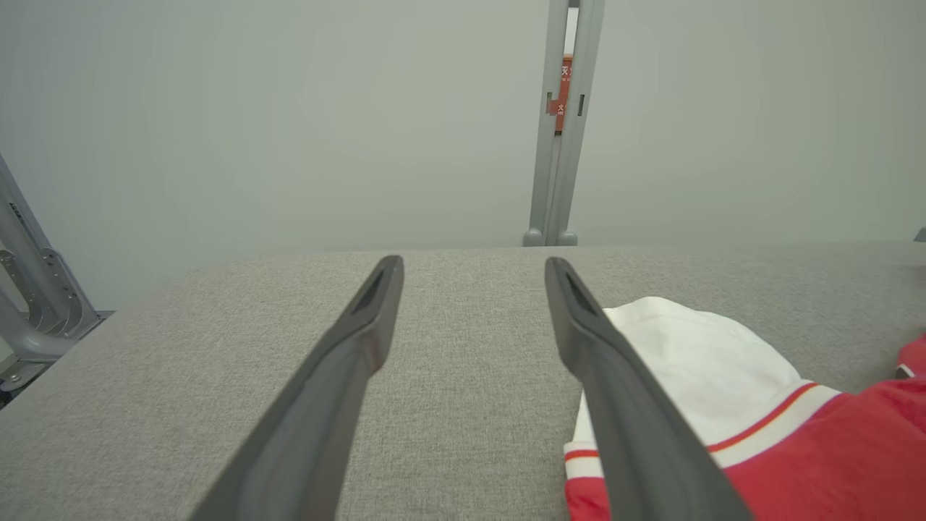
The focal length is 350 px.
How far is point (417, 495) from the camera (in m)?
0.17
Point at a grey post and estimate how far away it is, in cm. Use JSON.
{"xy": [561, 145], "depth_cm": 64.6}
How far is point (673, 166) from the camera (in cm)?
66.1
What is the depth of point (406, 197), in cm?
68.3
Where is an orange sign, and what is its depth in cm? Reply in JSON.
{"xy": [563, 91], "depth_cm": 60.3}
